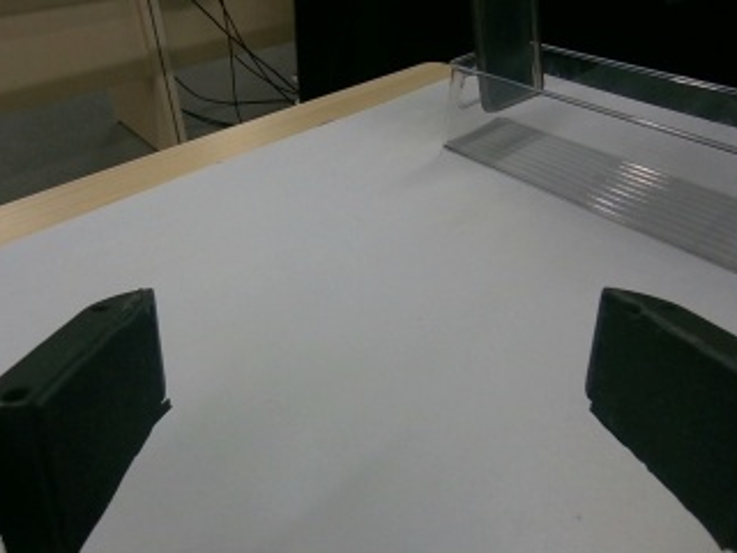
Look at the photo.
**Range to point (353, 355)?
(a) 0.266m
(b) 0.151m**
(a)

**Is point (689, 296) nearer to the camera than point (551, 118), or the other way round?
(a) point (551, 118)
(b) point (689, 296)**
(b)

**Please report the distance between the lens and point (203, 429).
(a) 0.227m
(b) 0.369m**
(a)

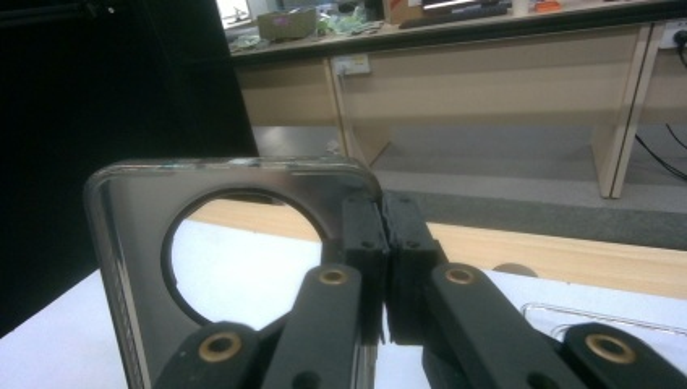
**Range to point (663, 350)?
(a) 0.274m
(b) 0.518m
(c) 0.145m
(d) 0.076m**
(a)

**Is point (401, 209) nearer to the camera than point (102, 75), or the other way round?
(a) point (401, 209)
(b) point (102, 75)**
(a)

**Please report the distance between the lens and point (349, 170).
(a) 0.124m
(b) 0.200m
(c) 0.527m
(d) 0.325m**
(a)

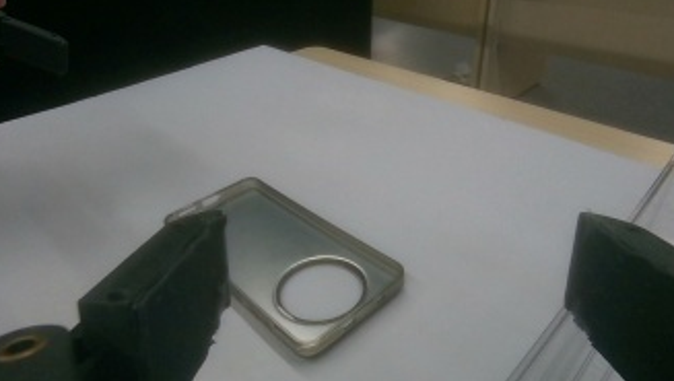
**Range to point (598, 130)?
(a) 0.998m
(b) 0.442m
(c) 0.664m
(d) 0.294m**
(b)

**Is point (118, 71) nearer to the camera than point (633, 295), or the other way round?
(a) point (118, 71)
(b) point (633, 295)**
(b)

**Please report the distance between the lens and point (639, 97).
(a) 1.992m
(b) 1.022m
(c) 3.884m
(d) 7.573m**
(a)

